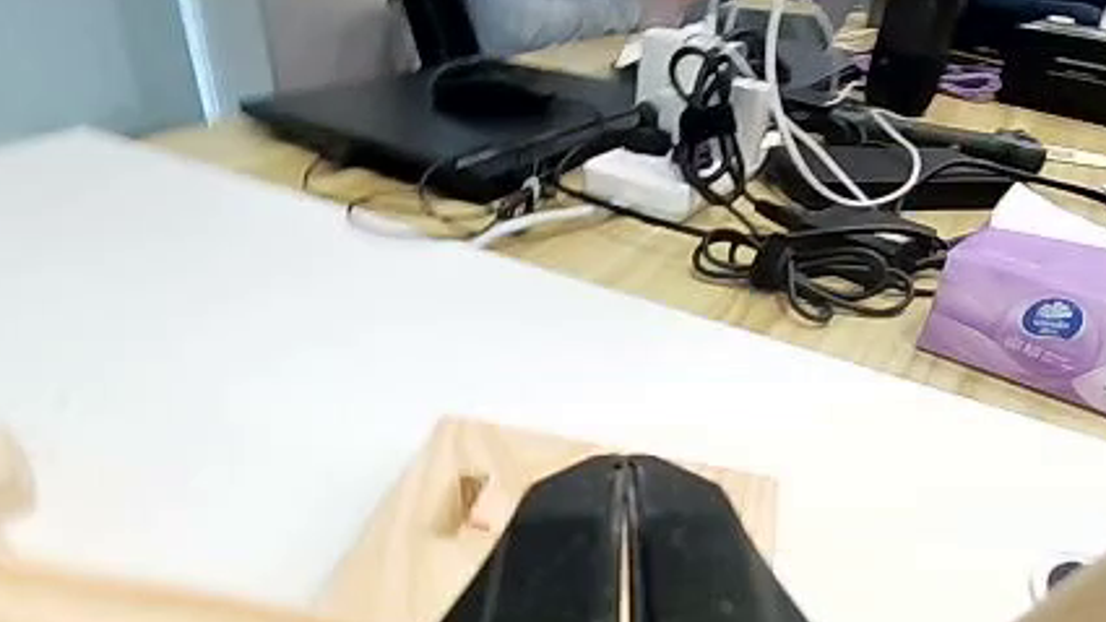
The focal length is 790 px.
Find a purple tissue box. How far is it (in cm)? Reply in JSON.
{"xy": [1068, 318], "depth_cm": 41.1}
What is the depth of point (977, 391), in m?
0.424
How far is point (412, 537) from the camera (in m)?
0.257
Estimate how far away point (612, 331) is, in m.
0.428
